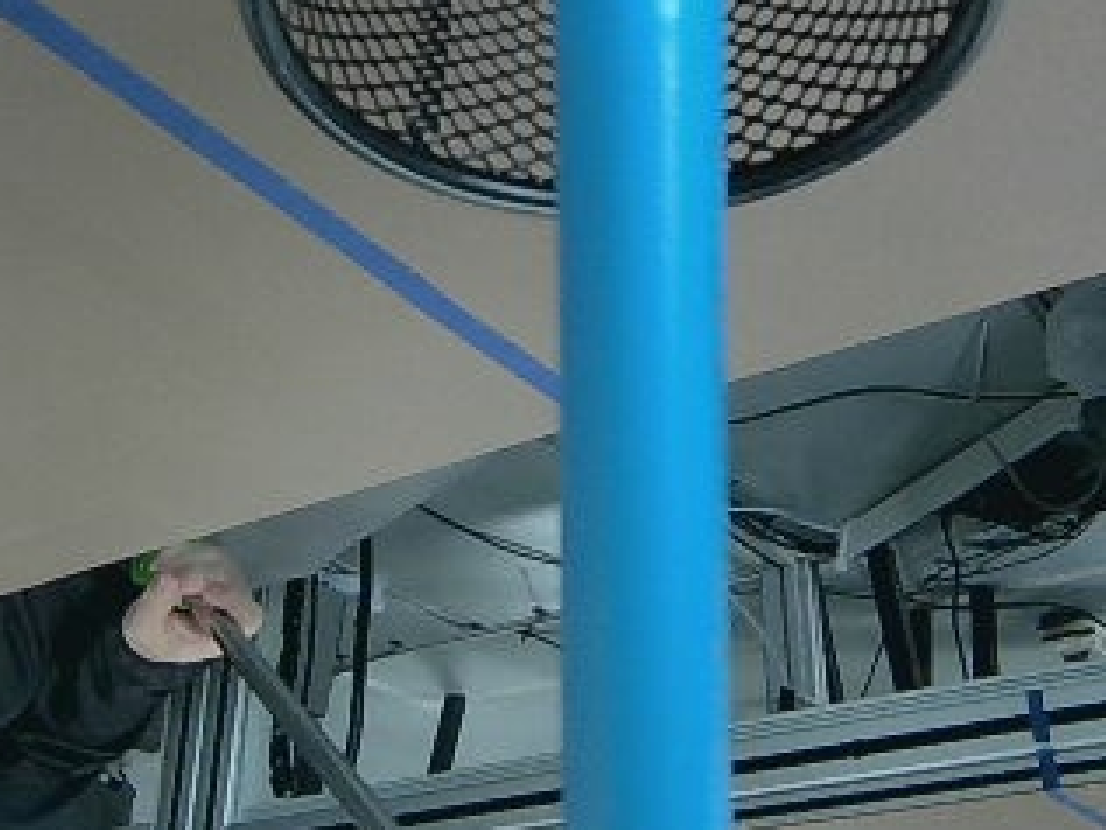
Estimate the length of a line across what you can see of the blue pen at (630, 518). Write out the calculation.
Actual size ≈ 1.2 cm
Edges: (565, 519), (726, 517)
Size in pixels = √((726 − 565)² + (519 − 517)²) = 161 px
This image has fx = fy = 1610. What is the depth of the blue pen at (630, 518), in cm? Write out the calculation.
Depth = focal length × actual size ÷ size in pixels = 1610 × 1.2 ÷ 161 = 12.0 cm
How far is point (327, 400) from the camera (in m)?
0.50
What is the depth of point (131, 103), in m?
0.37
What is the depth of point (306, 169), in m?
0.39
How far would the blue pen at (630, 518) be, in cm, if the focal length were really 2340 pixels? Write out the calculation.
Depth = focal length × actual size ÷ size in pixels = 2340 × 1.2 ÷ 161 = 17.4 cm
